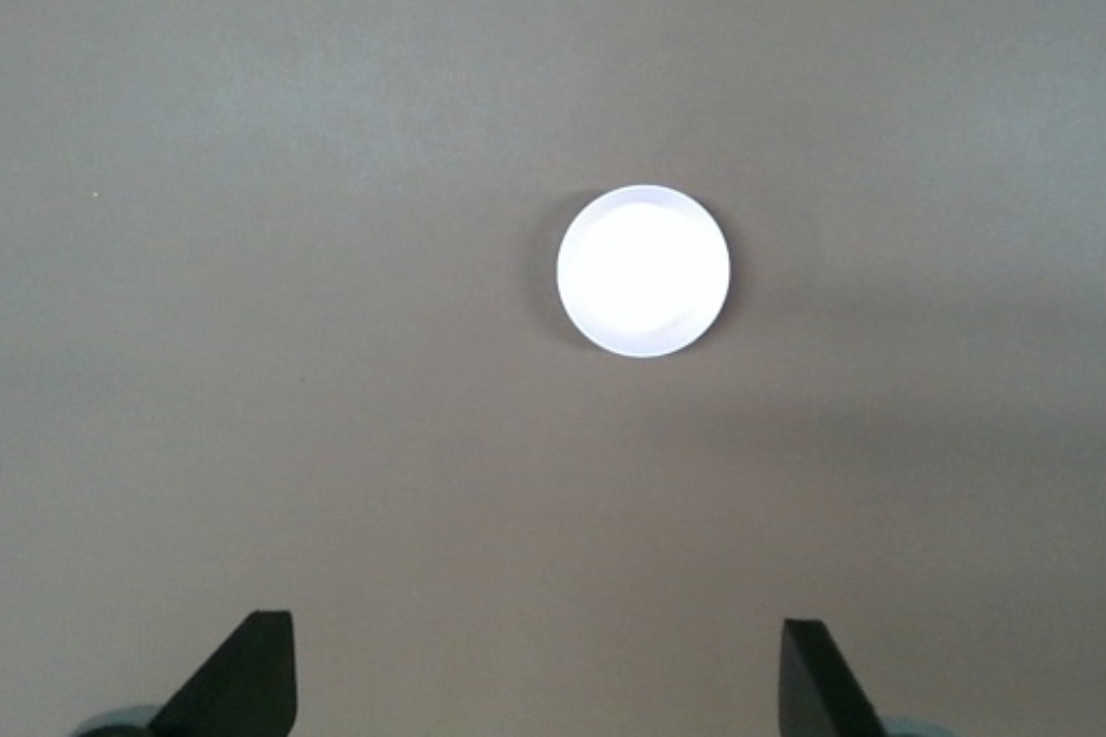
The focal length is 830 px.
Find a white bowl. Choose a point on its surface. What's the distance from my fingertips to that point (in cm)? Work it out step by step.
Where the fingertips would meet: at (538, 666), depth ≈ 16.4 cm
White bowl: at (642, 271), depth ≈ 61.2 cm
Ahead = object depth − fingertip depth = 61.2 − 16.4 = 44.8 cm
Right of the fingertips ≈ 4.9 cm
Down from the fingertips ≈ -12.3 cm
Straight-line distance = √(ahead² + right² + down²) = √(44.8² + 4.9² + (-12.3)²) = 46.7 cm
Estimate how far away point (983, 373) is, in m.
0.62
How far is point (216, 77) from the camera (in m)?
0.60
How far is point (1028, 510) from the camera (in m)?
0.64
